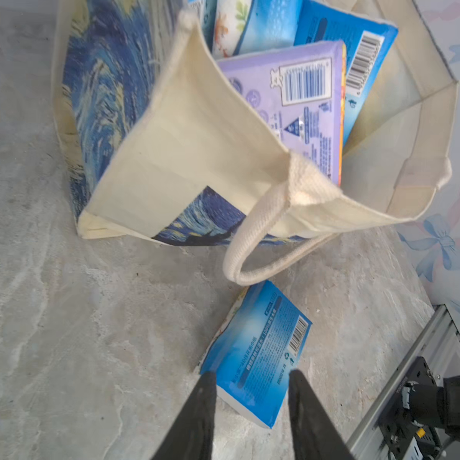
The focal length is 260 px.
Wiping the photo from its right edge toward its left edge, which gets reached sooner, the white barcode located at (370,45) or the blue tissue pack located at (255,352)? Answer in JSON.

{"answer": "the white barcode"}

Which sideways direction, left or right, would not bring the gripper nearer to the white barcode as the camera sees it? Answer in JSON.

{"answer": "left"}

